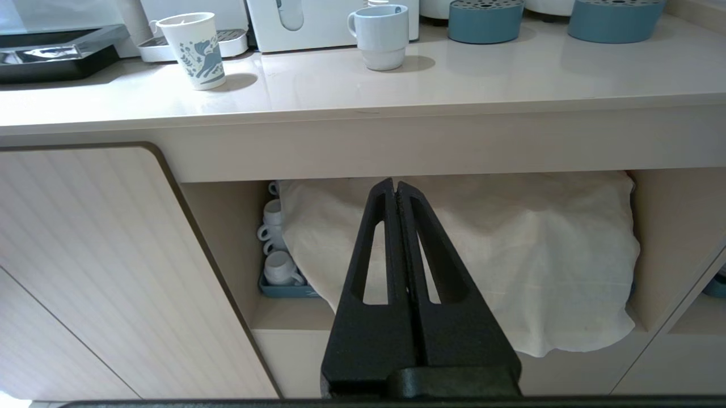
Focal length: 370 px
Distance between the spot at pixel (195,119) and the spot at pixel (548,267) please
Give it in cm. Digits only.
64.6
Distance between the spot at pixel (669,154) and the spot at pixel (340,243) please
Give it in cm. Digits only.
53.8
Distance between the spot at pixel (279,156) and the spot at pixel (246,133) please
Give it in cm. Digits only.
5.1
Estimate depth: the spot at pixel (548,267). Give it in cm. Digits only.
69.7
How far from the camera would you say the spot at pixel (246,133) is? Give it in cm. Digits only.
47.5
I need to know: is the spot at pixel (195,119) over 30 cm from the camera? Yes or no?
Yes
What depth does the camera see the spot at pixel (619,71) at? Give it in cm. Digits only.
47.4
